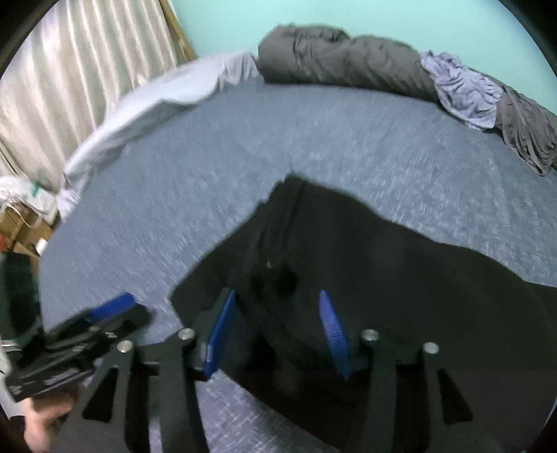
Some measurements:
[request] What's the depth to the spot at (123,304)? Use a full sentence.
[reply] The spot at (123,304) sits 17.0 cm from the camera.
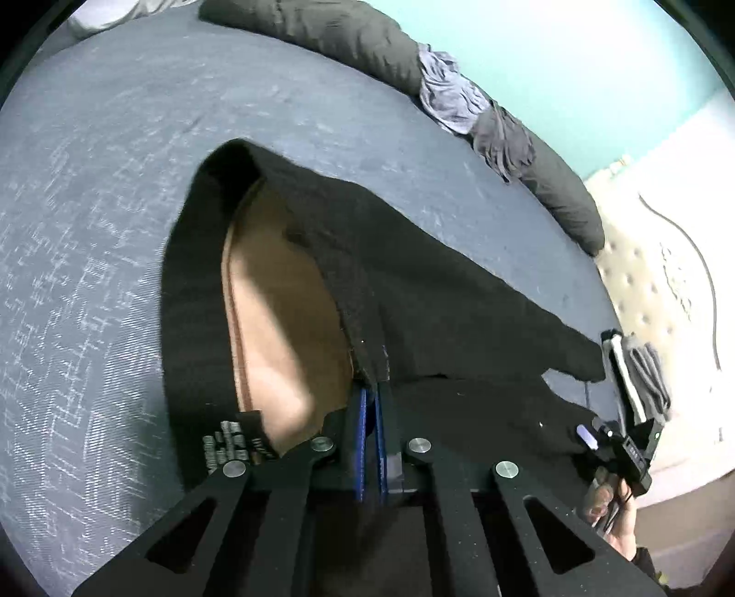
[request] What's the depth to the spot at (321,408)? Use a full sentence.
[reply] The spot at (321,408) sits 14.8 cm from the camera.
